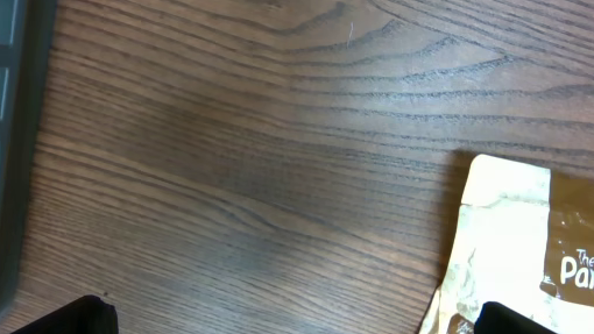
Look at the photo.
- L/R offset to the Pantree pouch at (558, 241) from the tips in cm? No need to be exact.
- 14 cm right
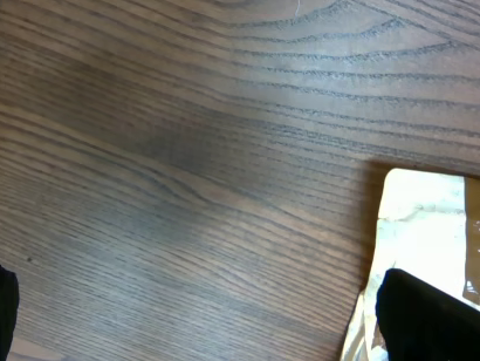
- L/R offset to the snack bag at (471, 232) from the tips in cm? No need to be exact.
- 16 cm right
